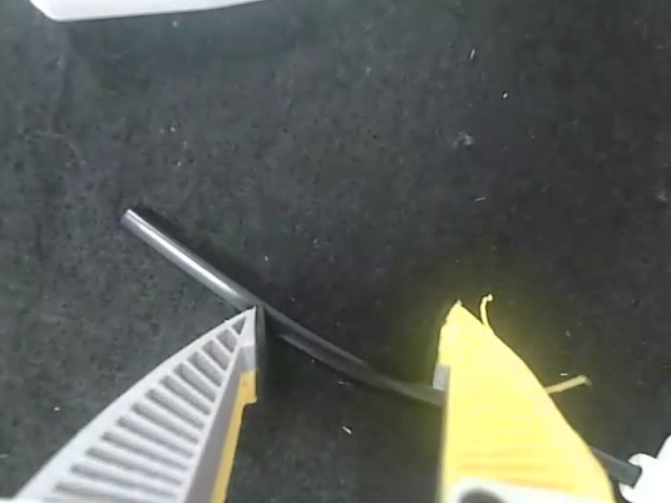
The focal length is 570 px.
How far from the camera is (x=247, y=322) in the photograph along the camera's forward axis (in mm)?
113

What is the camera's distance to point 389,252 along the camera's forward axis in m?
0.125

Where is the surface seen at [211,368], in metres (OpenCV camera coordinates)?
(-0.022, 0.021, 0.101)

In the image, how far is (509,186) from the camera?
126 mm

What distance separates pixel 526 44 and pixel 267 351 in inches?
3.37

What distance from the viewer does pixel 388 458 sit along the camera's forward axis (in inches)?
5.21

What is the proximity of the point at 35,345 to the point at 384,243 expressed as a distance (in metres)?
0.077

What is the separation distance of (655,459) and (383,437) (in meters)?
0.064

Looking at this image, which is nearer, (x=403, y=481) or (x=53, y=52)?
(x=53, y=52)

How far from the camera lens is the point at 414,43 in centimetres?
11.8

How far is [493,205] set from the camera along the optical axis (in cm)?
12.6

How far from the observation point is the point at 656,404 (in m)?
0.139

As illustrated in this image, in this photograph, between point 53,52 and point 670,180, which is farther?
point 670,180

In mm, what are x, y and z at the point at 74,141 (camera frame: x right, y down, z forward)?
(-52, -22, 113)

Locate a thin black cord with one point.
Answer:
(193, 267)

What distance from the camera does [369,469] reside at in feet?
0.434

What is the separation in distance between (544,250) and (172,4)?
0.092 meters
